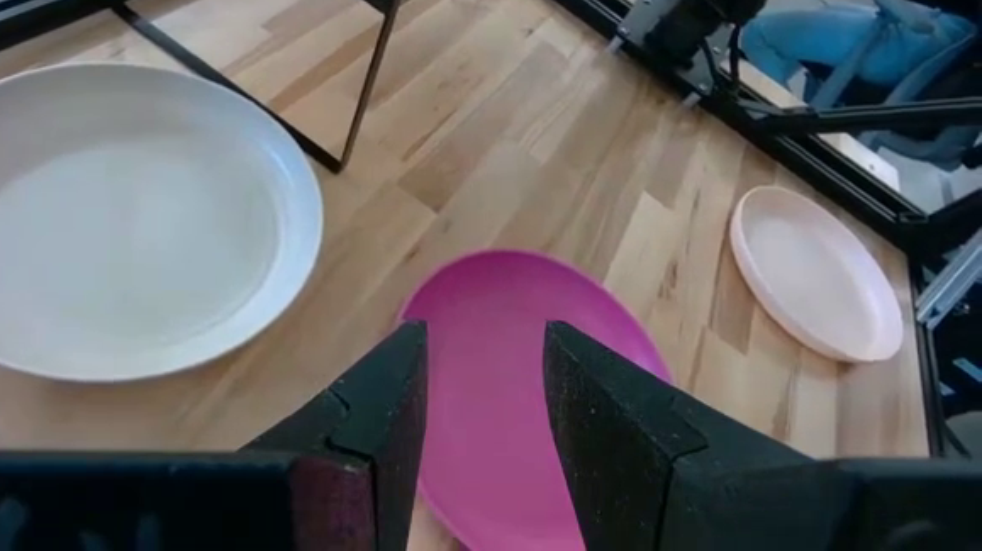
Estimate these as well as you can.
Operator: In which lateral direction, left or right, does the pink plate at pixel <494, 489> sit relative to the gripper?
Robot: right
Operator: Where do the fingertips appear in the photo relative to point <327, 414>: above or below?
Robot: above
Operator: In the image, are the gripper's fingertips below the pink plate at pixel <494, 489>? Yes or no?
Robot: no
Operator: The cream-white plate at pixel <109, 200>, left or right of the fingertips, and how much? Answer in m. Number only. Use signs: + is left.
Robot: +0.201
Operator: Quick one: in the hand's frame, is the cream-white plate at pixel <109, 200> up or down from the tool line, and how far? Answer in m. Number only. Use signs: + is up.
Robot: -0.024
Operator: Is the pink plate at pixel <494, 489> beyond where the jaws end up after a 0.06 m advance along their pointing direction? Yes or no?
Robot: yes
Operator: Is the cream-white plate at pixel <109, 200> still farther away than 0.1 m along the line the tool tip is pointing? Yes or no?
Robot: yes
